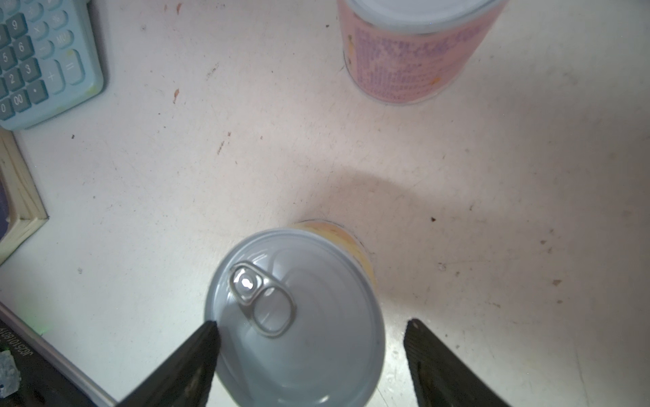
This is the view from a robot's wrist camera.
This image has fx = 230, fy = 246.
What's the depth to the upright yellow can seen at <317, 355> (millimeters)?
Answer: 89 millimeters
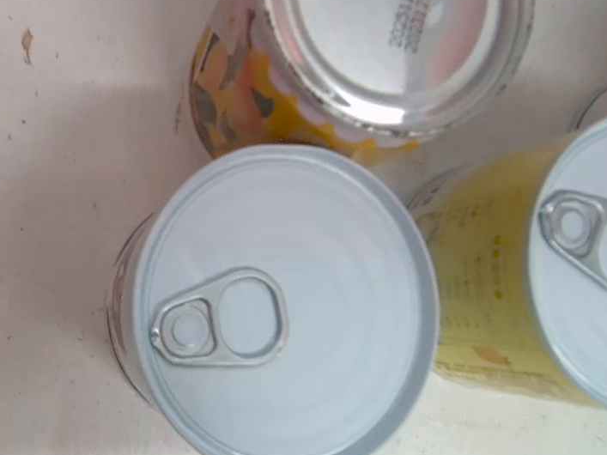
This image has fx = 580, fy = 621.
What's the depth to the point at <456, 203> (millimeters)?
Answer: 201 millimeters
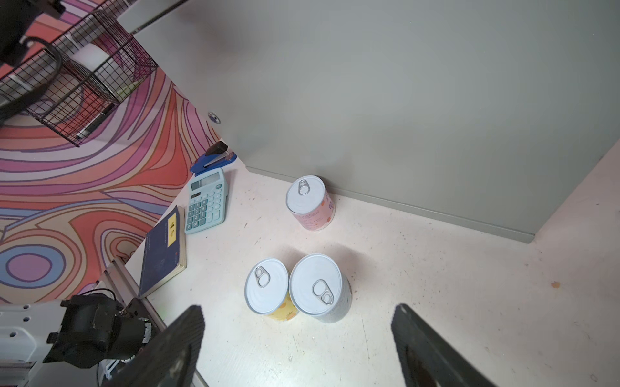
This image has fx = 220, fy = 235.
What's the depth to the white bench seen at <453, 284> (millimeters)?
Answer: 276 millimeters
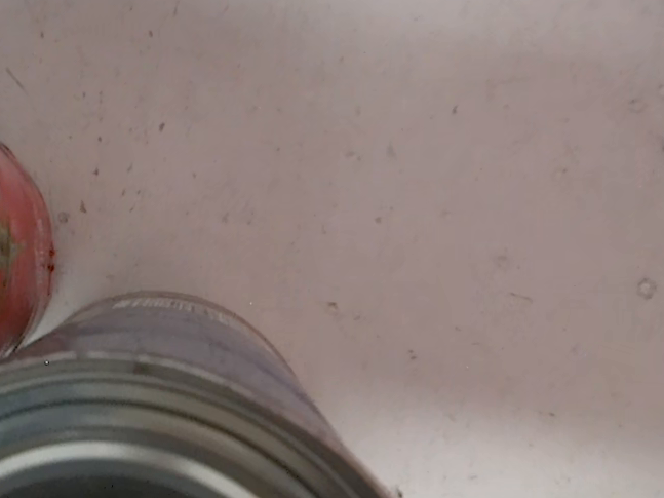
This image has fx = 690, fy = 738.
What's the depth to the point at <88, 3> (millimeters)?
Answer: 176 millimeters
